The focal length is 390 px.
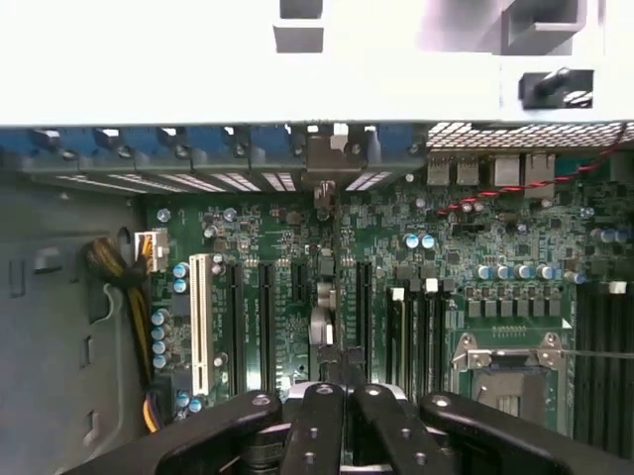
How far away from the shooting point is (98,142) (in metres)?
0.127

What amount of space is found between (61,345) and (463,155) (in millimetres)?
225

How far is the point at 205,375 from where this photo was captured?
23.7 cm

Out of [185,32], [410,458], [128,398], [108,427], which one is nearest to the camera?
[410,458]

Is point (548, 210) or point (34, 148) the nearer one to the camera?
point (34, 148)

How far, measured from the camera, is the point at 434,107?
0.097m

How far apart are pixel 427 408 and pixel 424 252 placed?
153 mm

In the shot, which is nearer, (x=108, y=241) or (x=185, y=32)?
(x=108, y=241)

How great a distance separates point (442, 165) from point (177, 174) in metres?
0.153

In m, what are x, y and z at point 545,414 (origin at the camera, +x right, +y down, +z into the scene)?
(0.151, 0.113, 0.253)

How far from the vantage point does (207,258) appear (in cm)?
23.8

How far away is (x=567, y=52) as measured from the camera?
0.264 metres

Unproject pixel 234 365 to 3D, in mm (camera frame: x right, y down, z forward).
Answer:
(-52, 79, 249)

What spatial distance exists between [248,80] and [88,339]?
0.533 ft

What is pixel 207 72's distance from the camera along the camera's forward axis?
0.094m

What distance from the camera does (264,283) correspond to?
0.247m

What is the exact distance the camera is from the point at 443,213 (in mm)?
231

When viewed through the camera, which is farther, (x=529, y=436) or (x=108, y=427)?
(x=108, y=427)

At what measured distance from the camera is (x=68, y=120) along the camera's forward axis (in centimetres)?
9.6

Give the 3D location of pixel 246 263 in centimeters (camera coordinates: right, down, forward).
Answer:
(-4.4, 1.4, 24.7)

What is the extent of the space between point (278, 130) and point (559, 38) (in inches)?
8.30

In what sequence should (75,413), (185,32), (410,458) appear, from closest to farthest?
(410,458) → (75,413) → (185,32)

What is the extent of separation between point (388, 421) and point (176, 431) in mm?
52
